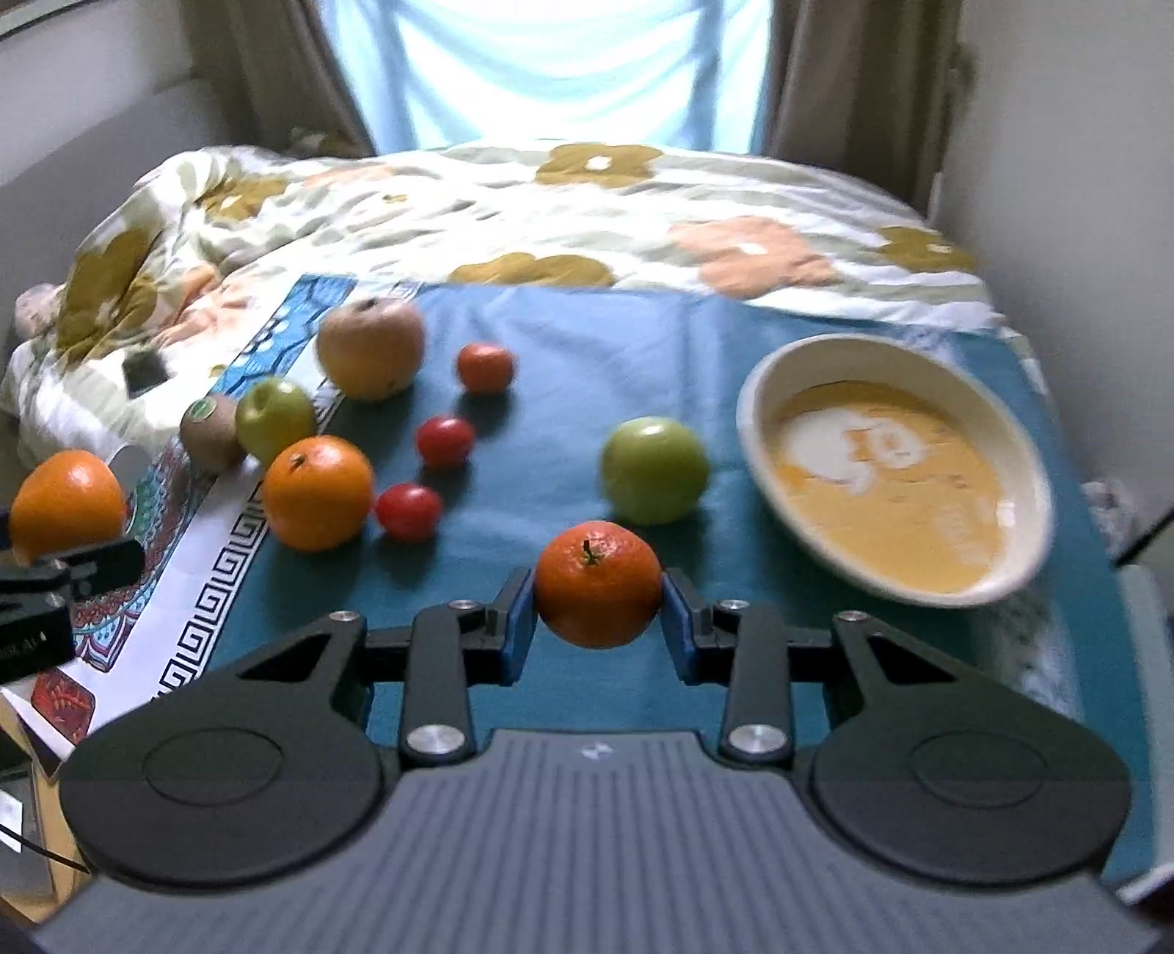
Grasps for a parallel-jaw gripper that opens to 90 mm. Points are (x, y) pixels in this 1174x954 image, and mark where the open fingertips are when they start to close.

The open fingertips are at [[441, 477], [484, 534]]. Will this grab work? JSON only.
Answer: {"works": false, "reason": "misses"}

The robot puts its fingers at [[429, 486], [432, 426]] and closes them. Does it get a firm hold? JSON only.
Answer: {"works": true}

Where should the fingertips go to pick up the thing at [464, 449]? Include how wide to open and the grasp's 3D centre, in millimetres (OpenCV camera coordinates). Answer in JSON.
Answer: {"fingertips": [[394, 480], [490, 420]], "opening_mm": 67, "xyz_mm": [-84, -1, 301]}

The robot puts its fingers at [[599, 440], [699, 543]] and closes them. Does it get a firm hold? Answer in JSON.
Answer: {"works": true}

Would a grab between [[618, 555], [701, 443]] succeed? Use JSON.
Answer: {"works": true}

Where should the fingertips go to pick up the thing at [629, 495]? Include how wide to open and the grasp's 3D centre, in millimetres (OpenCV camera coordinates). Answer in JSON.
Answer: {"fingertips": [[592, 451], [719, 517]], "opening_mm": 75, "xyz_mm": [30, 16, 272]}

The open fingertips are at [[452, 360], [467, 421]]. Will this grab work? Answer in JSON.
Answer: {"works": false, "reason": "blocked"}

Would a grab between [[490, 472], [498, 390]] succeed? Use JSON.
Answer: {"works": false, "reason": "finger_hits_object"}

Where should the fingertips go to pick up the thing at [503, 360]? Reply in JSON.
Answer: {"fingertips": [[442, 398], [530, 367]]}

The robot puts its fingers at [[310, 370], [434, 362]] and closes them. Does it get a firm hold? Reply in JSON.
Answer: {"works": true}

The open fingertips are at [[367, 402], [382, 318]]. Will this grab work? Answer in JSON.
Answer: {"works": true}

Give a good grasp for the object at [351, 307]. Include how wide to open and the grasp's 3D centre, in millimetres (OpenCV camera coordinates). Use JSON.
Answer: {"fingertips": [[313, 384], [432, 327]], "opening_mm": 88, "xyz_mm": [-140, -61, 326]}

